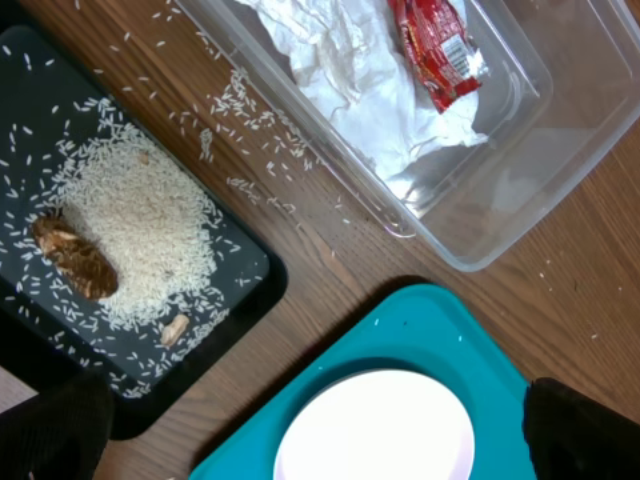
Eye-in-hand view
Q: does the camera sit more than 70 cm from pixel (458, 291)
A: No.
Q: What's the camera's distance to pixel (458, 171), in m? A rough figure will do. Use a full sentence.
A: Relative to the camera, pixel (458, 171) sits at a depth of 0.36 m.
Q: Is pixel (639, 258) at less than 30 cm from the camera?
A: No.
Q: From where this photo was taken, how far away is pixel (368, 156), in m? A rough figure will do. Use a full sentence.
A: Pixel (368, 156) is at a depth of 0.33 m.
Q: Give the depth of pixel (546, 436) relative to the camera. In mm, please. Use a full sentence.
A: The camera sees pixel (546, 436) at a depth of 86 mm.
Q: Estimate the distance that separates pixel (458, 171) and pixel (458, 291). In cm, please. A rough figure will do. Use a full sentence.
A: The estimated distance from pixel (458, 291) to pixel (458, 171) is 11 cm.
